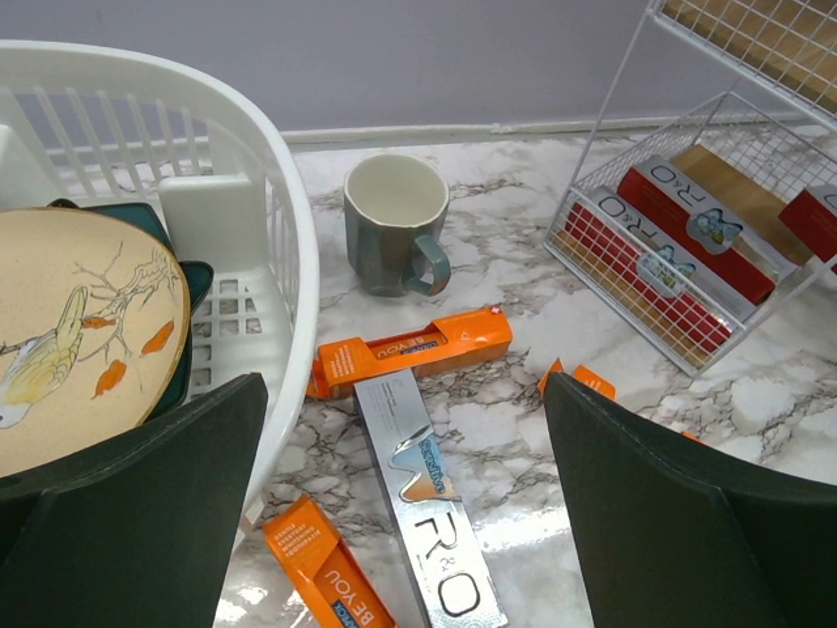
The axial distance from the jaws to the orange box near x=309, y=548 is 1.7 centimetres.
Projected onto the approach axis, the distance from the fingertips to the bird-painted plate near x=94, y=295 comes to 16.5 centimetres.
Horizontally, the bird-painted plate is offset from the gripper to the left.
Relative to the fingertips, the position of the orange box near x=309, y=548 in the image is lower.
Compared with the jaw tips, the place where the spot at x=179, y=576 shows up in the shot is lower.
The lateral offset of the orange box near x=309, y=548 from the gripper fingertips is 6.6 centimetres left.
